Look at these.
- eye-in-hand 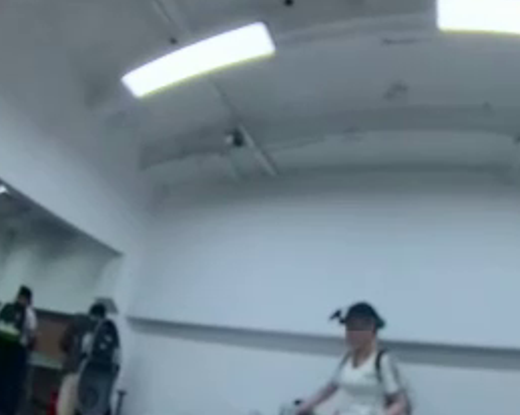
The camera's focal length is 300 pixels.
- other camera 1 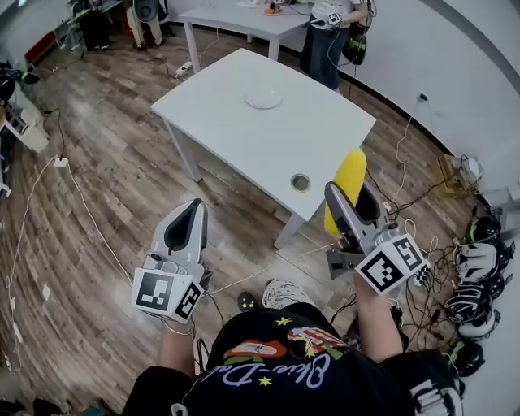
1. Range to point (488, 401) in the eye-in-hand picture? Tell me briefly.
Depth: 1.30 meters.
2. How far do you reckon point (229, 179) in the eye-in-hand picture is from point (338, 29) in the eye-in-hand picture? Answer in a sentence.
I'd say 2.02 meters.
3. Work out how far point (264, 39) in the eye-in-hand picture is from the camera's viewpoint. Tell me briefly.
About 1.86 meters.
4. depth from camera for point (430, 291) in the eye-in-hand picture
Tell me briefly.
Around 1.88 meters.
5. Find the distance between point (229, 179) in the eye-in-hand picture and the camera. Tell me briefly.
About 3.65 meters from the camera.
